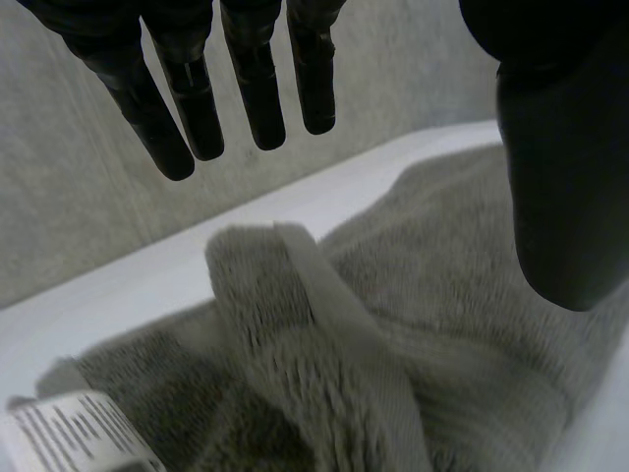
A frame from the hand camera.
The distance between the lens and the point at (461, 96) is 1.036 m.
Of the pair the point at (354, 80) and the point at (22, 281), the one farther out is the point at (354, 80).
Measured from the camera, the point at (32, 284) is 0.494 m away.
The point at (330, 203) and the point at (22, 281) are 0.410 m apart.
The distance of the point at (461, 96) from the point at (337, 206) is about 0.728 m.
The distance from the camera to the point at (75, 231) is 0.518 m.
